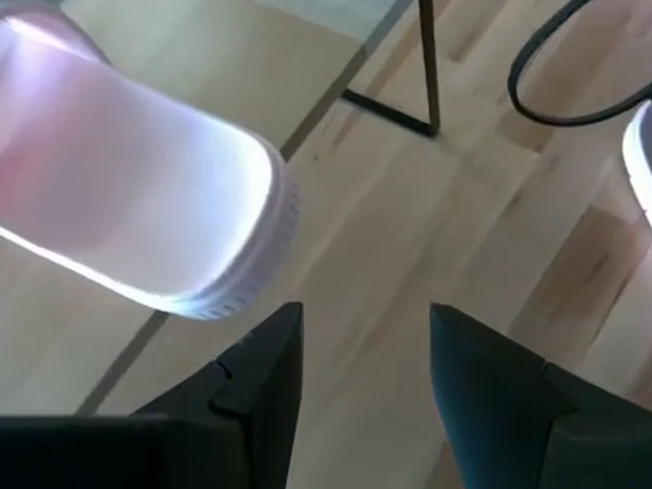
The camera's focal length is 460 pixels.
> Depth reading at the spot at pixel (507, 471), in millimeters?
69 mm
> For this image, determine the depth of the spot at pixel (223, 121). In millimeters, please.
177 mm
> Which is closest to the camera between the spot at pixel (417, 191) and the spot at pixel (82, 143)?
The spot at pixel (82, 143)
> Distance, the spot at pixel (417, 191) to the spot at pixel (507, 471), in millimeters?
279 mm
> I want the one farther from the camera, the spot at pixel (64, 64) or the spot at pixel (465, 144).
The spot at pixel (465, 144)
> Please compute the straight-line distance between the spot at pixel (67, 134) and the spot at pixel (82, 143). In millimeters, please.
8 mm
